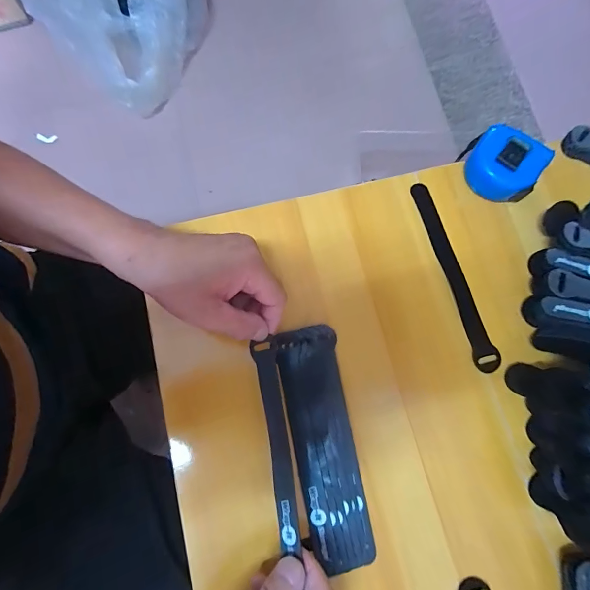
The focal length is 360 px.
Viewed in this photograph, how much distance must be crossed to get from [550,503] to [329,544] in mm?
187

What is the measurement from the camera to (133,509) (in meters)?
0.403

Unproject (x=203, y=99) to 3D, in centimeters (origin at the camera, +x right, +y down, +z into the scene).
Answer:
(-27.0, -57.5, 105.5)

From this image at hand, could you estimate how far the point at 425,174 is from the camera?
0.384 m

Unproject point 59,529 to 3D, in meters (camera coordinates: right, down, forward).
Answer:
(-0.253, 0.253, 0.387)

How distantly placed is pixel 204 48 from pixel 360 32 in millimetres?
473

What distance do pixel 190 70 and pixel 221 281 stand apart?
987 mm

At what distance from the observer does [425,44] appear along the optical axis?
3.416 feet

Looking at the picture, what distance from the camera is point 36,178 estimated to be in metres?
0.279

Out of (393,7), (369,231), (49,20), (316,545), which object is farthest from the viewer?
(393,7)

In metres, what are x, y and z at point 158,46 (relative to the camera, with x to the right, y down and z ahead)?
(-0.345, -0.629, 0.910)

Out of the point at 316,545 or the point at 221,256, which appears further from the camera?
the point at 316,545

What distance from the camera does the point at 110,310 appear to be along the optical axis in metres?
0.449

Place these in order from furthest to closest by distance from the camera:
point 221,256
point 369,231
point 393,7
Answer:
point 393,7
point 369,231
point 221,256

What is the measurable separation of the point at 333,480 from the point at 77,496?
11.71 inches

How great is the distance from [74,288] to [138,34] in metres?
0.845

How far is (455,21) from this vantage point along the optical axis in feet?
3.427

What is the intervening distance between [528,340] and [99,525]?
0.488 metres

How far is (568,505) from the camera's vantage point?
28.0cm

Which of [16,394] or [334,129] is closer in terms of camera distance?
[16,394]

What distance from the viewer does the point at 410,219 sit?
0.363m

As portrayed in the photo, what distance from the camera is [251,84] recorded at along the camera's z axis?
110.5 cm
